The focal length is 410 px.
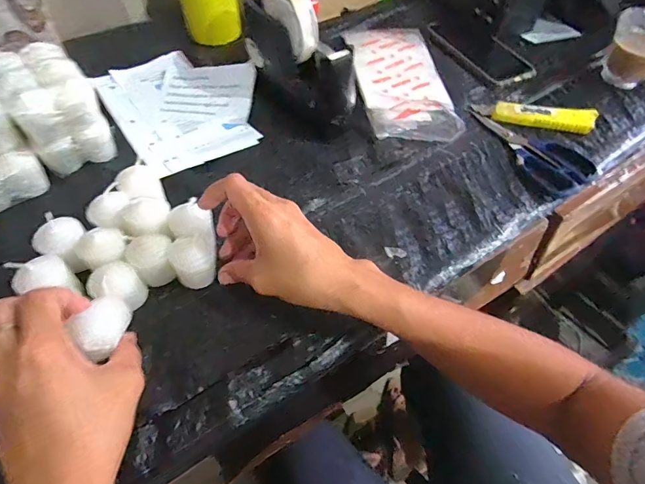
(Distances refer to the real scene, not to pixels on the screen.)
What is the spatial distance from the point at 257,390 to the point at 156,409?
7.6 centimetres

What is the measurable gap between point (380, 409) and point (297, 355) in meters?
0.831

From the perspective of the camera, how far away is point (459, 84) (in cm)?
56.0

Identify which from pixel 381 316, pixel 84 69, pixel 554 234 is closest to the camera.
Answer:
pixel 381 316

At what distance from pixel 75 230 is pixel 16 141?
0.426 ft

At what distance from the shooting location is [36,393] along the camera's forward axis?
227 mm

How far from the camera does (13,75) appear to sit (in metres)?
0.401

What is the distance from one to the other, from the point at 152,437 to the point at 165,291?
4.83 inches

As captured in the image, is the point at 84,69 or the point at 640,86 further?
the point at 84,69

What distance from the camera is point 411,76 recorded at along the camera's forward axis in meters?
0.562

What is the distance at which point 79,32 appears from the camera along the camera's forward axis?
652 millimetres

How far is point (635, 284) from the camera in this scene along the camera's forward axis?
38.74 inches

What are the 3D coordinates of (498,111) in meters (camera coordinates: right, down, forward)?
(0.230, -0.170, 0.527)

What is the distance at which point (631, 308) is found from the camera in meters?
1.028

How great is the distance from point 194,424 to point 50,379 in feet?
0.375

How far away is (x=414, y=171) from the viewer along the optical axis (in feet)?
1.537

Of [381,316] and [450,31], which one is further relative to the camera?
[450,31]

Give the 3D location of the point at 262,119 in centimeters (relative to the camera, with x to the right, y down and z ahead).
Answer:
(-7.2, -14.9, 50.0)

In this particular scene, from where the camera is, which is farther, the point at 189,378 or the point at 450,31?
the point at 450,31

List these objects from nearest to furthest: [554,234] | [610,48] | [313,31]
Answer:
[313,31] → [554,234] → [610,48]

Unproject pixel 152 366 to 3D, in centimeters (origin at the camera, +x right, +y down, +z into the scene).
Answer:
(-13.6, 10.0, 32.6)

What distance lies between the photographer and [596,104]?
55.3 cm

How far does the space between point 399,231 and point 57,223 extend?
1.036ft
